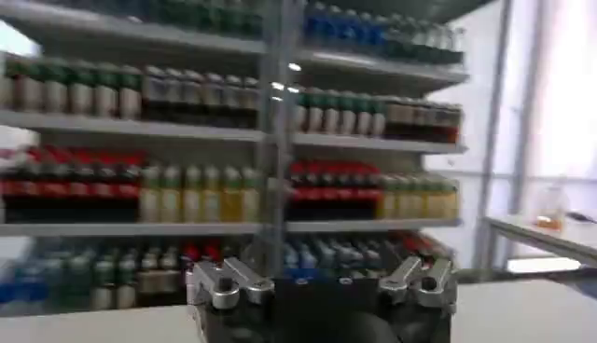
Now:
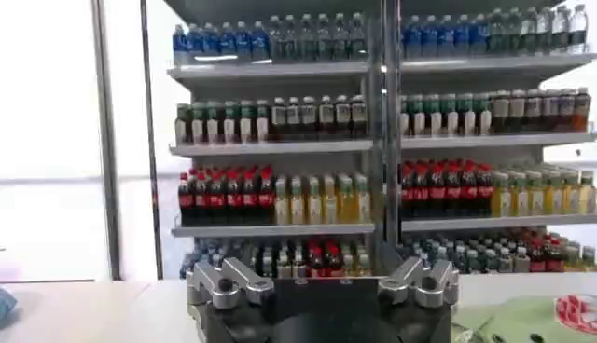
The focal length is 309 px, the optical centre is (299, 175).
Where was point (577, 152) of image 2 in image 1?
[450, 162]
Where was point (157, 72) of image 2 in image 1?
out of view
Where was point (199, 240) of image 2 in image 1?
[37, 238]
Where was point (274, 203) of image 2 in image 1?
[140, 196]
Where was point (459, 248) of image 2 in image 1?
[344, 250]
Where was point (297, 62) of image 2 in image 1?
[181, 29]
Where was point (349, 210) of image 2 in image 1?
[232, 207]
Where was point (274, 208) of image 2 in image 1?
[139, 202]
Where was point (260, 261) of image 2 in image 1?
[118, 266]
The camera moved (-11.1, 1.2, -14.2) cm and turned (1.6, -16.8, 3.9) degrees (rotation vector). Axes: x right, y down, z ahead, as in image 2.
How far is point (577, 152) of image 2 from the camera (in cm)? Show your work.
Same point in image 1: (450, 162)
Lens distortion: small
Without the rotation = (450, 162) rotated by (-1.6, 16.8, -3.9) degrees = (584, 153)
Parallax in x = 584 - 577 = 7 px, too small to triangulate
Depth ≈ 180.7 cm
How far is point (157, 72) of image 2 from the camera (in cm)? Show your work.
Same point in image 1: out of view, so can't triangulate
Depth ≈ 177.6 cm
